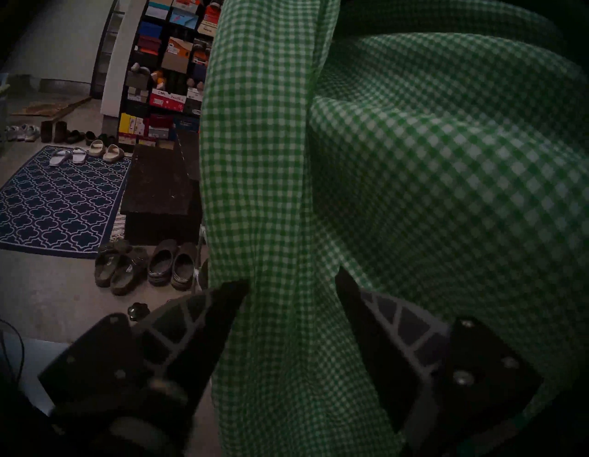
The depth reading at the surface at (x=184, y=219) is 1.04 m.
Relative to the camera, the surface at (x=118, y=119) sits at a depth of 1.63 m.
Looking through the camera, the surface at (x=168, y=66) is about 1.56 m away.
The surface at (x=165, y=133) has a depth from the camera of 1.86 m.
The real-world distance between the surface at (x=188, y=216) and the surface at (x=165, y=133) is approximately 1.28 m.
